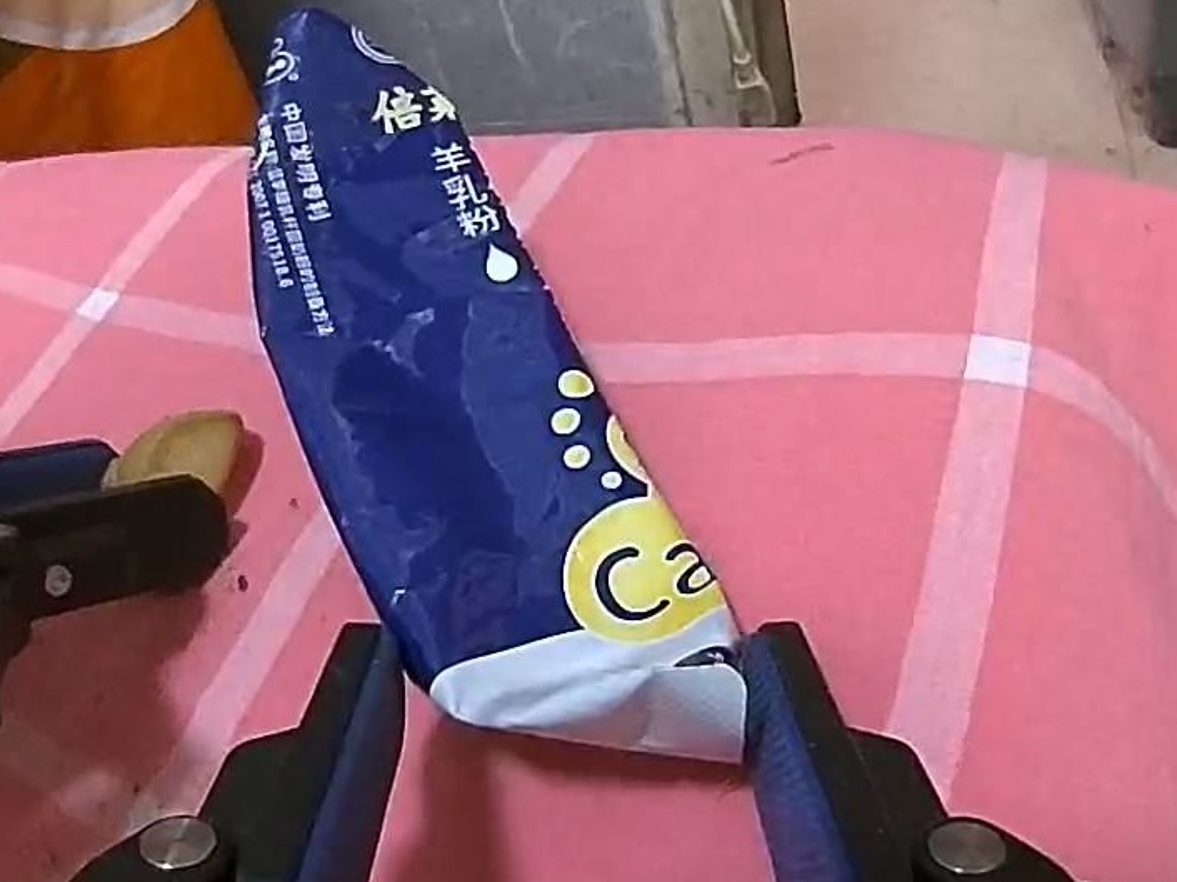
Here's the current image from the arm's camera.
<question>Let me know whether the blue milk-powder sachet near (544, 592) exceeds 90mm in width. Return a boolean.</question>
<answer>false</answer>
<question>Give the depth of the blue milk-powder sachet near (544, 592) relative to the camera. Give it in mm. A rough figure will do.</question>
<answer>about 128mm</answer>
